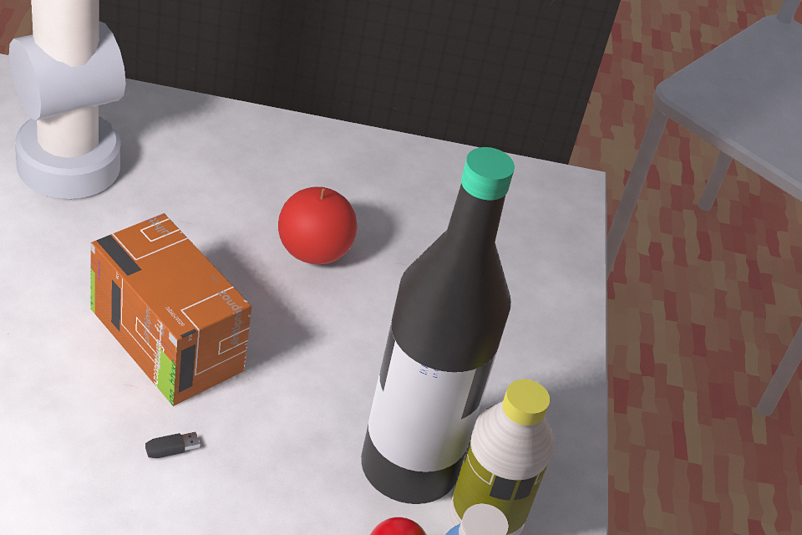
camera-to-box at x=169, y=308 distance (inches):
39.2
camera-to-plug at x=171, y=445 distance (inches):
39.0
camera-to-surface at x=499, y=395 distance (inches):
42.9
